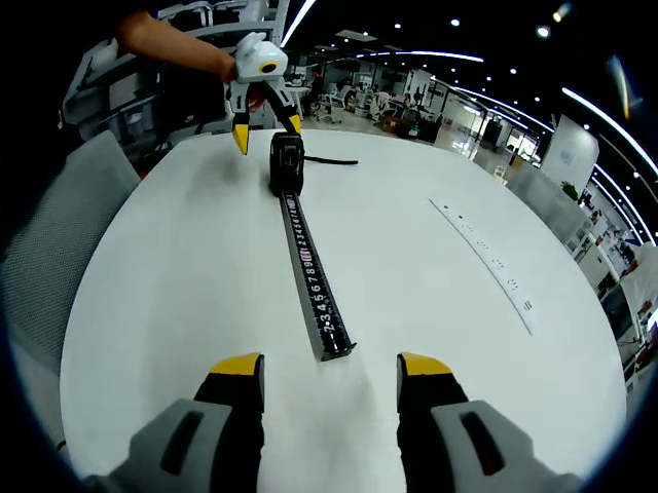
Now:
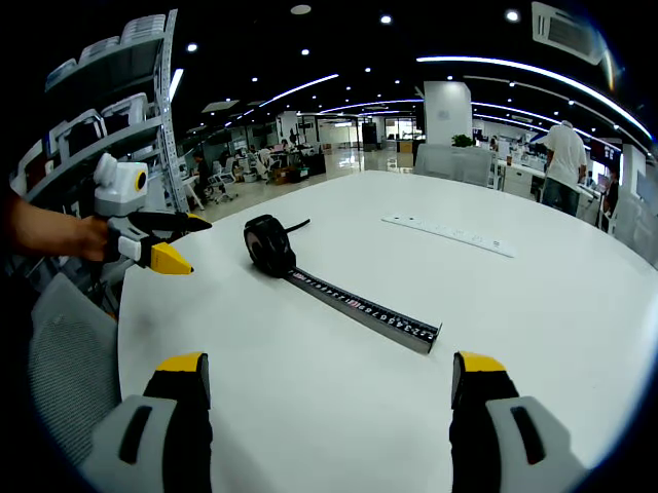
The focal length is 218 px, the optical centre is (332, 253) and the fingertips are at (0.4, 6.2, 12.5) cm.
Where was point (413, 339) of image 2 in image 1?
[317, 333]
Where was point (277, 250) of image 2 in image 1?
[283, 167]
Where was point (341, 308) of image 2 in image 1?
[293, 253]
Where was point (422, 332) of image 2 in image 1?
[332, 334]
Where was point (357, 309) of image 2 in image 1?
[301, 264]
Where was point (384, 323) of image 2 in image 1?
[310, 294]
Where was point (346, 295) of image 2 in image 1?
[309, 244]
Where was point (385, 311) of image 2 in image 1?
[323, 283]
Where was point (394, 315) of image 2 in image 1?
[326, 294]
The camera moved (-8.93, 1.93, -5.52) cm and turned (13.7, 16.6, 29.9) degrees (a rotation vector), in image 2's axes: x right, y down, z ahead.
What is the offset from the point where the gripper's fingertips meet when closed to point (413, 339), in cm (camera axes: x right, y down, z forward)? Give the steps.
Same point in image 1: (317, 333)
Lens distortion: too large to triangulate
Depth ≈ 18.9 cm
Right of the camera ≈ 7.8 cm
Down from the camera ≈ 8.3 cm
Offset = (right, down, depth) − fingertips = (7.8, 8.3, 18.9) − (0.4, 6.2, 12.5) = (7.4, 2.1, 6.4) cm
Would the fingertips close on that exact spot? no
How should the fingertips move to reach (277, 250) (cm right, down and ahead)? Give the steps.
Same point in image 1: (283, 167)
Lens distortion: small
With the camera's turn undone = (283, 167) rotated by (-13.7, -16.6, -29.9) degrees = (189, 269)
Shift in x = 189 − 277 = -88 px
Pixels from centre = 189 − 332 = -143 px
Depth = (focal length × move right − pixels from centre × move ahead) ÷ shift = (218 × (-8.93) − (-143) × (-5.52)) ÷ (-88) = (-1946.74 − 789.36) ÷ (-88) = -2736.1 ÷ (-88) = 31.1 cm
Right of the camera ≈ -8.1 cm
Down from the camera ≈ -0.5 cm
Offset = (right, down, depth) − fingertips = (-8.1, -0.5, 31.1) − (0.4, 6.2, 12.5) = (-8.5, -6.7, 18.6) cm
Would the fingertips close on that exact spot? no
